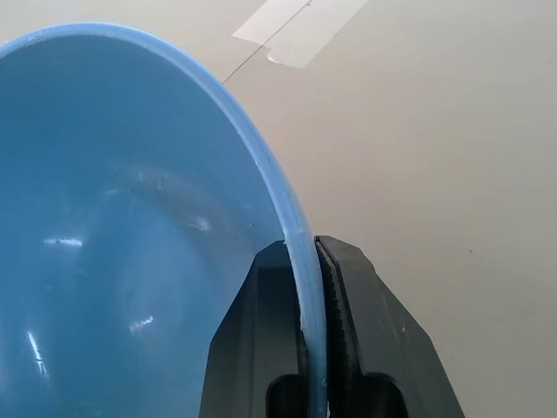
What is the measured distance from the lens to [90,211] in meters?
0.141

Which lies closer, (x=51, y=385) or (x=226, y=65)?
(x=51, y=385)

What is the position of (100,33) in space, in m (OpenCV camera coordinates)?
(-0.040, -0.039, 0.088)

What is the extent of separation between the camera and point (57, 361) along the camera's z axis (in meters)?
0.142

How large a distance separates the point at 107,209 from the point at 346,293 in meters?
0.103

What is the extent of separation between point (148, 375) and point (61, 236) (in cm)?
6.0

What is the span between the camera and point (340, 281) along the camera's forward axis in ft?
0.231

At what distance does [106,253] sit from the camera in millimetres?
141

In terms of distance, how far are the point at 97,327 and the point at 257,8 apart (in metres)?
0.214

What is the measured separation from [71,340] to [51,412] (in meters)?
0.026

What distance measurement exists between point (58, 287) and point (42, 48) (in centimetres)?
8.7

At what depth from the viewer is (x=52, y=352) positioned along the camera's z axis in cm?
14.2

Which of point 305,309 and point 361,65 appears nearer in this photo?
point 305,309

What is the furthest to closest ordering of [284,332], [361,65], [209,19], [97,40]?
[209,19] → [361,65] → [97,40] → [284,332]

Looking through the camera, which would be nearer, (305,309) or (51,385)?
(305,309)

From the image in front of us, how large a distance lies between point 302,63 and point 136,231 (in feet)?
0.432

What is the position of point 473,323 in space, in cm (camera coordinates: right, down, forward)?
(5.8, 3.4, 11.9)

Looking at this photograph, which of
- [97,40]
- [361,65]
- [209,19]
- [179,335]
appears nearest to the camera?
[97,40]

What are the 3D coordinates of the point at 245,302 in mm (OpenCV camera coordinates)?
(-6, 16, 67)

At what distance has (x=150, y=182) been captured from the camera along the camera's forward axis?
0.131m

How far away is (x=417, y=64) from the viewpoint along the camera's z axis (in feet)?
0.604

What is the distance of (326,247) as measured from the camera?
7.9 cm

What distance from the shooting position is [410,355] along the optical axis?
0.198 ft
